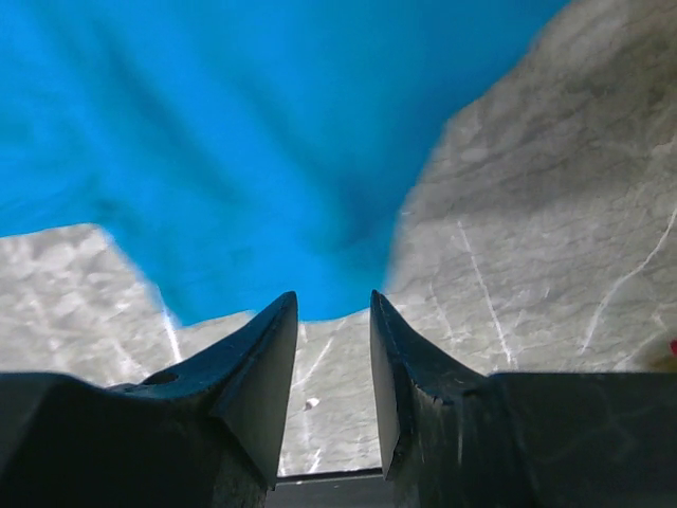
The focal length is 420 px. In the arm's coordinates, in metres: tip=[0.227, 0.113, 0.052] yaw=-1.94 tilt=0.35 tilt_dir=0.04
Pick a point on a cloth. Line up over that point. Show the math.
Cloth: at (248, 142)
Going straight down, the gripper lands at: (350, 243)
Error right in the picture ≈ -0.041 m
Error up in the picture ≈ 0.044 m
Picture right, in the arm's axes = (cos(yaw), sin(yaw)) = (cos(-1.94), sin(-1.94)) = (-0.361, -0.933)
Picture up, in the arm's axes = (-sin(yaw), cos(yaw)) = (0.933, -0.361)
Move = error right · picture right + error up · picture up = -0.041 · (-0.361, -0.933) + 0.044 · (0.933, -0.361) = (0.056, 0.022) m
New position = tip + move = (0.227, 0.113) + (0.056, 0.022) = (0.283, 0.135) m
Distance to move = √(0.056² + 0.022²) = 0.060 m
Already lined up (within 0.02 m)? 0.060 ≥ 0.02, so no
